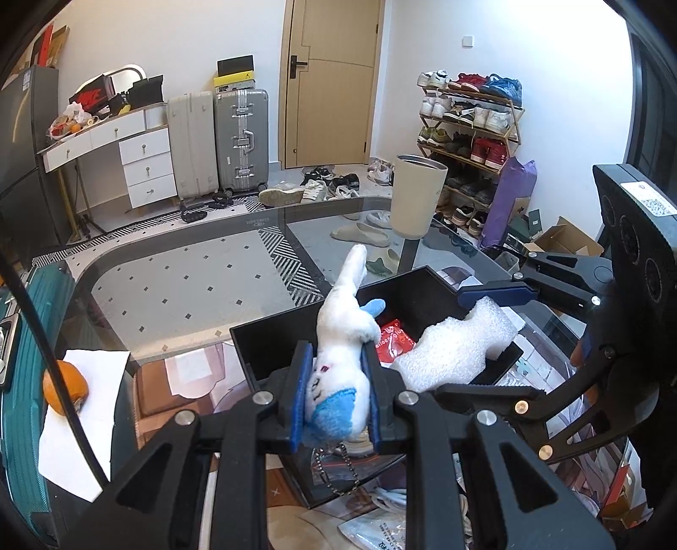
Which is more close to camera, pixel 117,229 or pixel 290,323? pixel 290,323
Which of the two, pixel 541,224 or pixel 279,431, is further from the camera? pixel 541,224
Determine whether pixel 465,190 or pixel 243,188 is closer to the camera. pixel 465,190
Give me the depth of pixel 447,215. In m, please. 1.59 meters
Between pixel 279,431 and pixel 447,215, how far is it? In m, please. 1.77 meters
